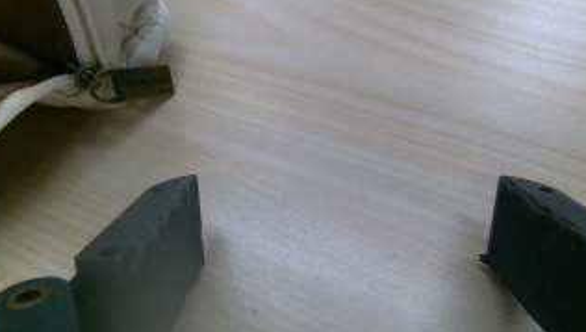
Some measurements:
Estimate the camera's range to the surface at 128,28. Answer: Approx. 112 mm.
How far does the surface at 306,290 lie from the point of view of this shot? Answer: Approx. 110 mm.
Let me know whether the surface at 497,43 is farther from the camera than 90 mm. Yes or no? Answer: Yes.
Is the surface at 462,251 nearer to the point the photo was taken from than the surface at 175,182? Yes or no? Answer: No.
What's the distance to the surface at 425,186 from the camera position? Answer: Approx. 123 mm.
